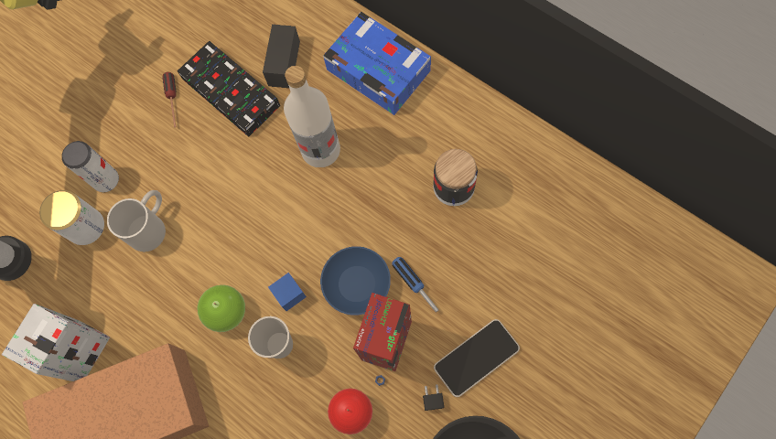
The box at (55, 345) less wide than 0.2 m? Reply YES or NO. YES
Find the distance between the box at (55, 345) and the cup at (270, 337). 0.35 m
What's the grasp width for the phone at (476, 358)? 0.07 m
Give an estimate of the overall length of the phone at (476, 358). 0.14 m
